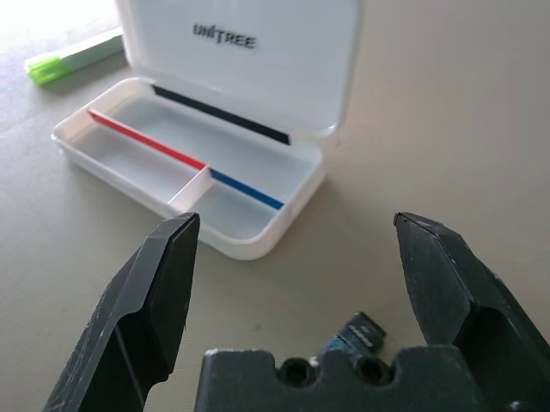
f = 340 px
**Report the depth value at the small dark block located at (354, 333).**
It's roughly 14.1 centimeters from the lens.

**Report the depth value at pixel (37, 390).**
It's roughly 15.8 centimeters from the lens.

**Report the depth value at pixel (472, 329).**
It's roughly 7.8 centimeters from the lens.

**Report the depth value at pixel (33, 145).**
It's roughly 28.0 centimeters from the lens.

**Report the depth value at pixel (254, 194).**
It's roughly 20.9 centimeters from the lens.

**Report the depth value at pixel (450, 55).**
It's roughly 28.9 centimeters from the lens.

